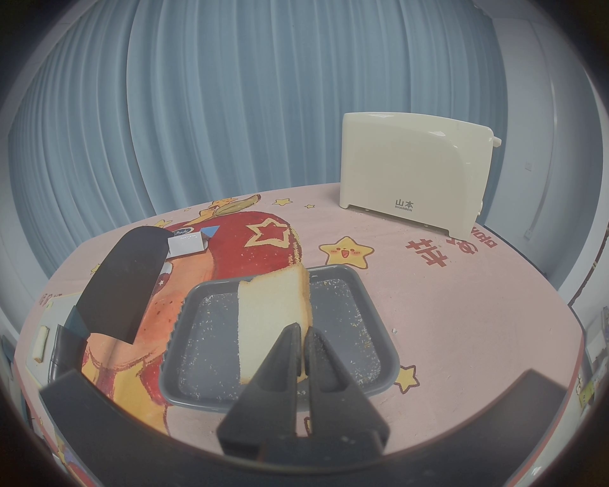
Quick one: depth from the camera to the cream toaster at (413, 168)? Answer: Approx. 18.5 centimeters.
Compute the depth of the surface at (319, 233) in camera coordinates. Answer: Approx. 22.6 centimeters.
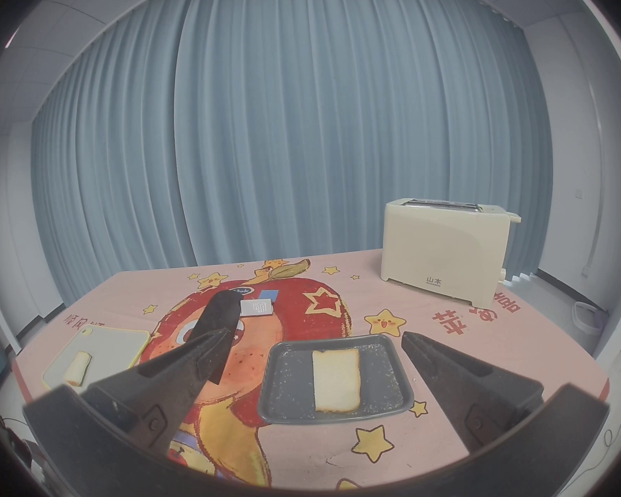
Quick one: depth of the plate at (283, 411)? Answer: Approx. 14.6 centimeters.
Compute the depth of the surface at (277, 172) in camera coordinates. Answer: Approx. 90.4 centimeters.
